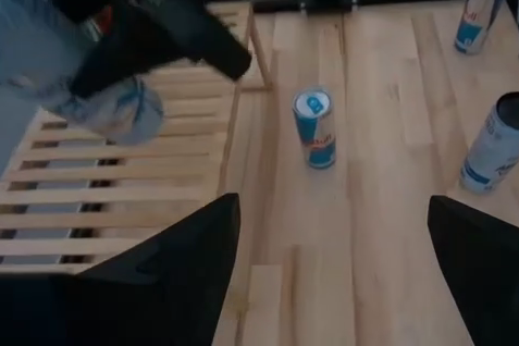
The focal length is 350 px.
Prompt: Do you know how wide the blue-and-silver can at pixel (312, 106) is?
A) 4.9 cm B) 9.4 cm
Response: A

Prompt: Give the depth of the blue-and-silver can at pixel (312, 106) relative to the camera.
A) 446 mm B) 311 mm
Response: A

